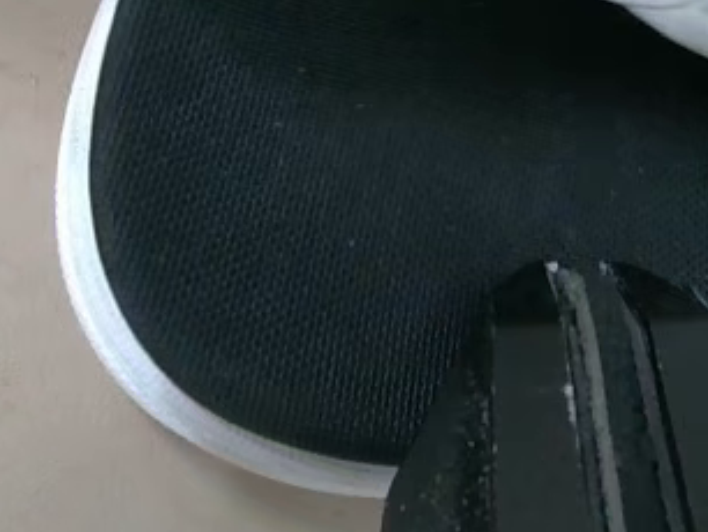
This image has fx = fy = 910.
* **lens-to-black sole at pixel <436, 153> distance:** 0.10m
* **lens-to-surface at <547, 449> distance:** 0.06m
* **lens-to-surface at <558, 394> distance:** 0.07m
